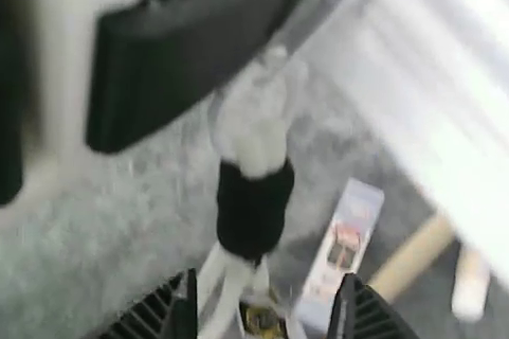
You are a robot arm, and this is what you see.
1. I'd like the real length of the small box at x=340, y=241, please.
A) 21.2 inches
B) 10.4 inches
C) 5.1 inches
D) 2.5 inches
D
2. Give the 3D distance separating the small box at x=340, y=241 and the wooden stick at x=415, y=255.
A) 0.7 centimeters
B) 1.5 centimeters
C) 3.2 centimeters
C
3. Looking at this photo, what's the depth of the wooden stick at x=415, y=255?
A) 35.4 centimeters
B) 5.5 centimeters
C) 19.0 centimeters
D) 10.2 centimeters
C
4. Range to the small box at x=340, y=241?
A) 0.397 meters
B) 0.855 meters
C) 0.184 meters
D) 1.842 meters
C
